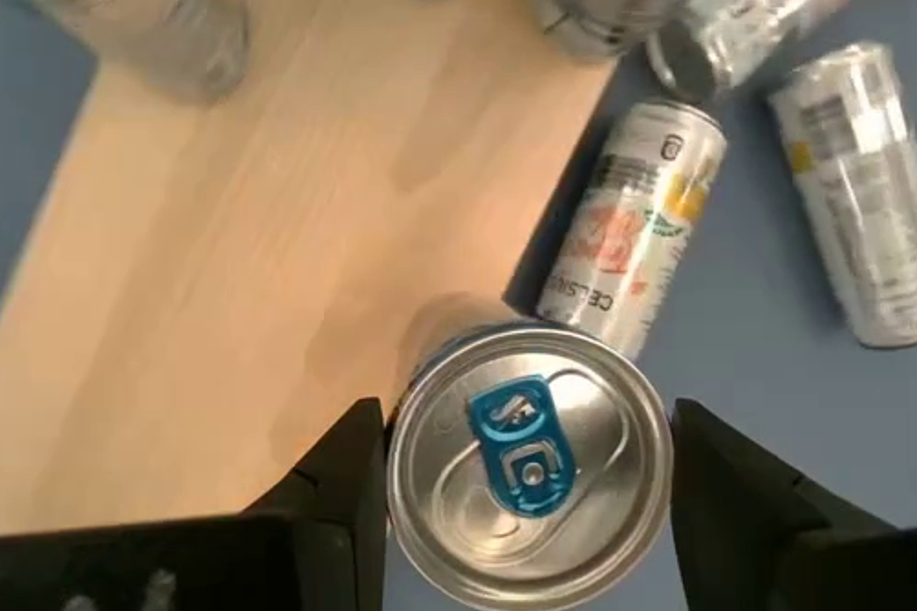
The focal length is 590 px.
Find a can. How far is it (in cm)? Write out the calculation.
Pixel: (850, 141)
Endpoints: (824, 57), (914, 342)
Apparent size = √((914 − 824)² + (342 − 57)²) = 299 px
Physical size ≈ 15.4 cm
Depth = focal length × physical size ÷ apparent size = 590 × 15.4 ÷ 299 = 30.4 cm
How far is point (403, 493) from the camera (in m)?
0.10
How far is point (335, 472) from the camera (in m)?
0.07
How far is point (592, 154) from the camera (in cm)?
31.6
